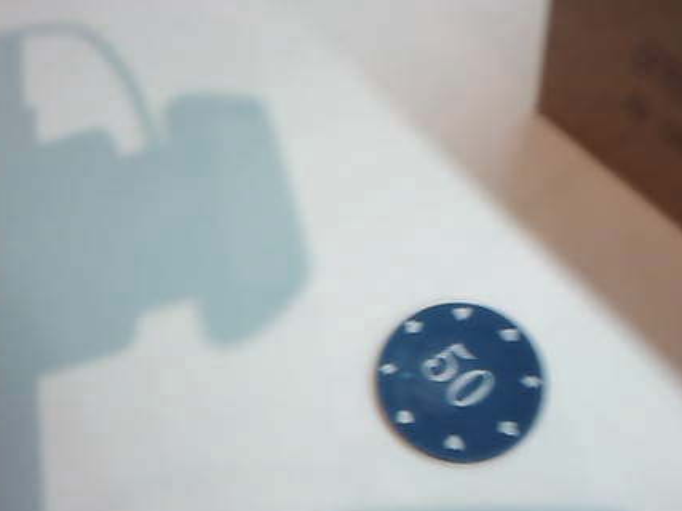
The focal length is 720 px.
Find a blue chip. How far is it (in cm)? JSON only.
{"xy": [460, 379], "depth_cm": 16.7}
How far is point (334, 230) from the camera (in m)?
0.194
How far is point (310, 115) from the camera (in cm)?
21.6
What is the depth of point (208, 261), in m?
0.195
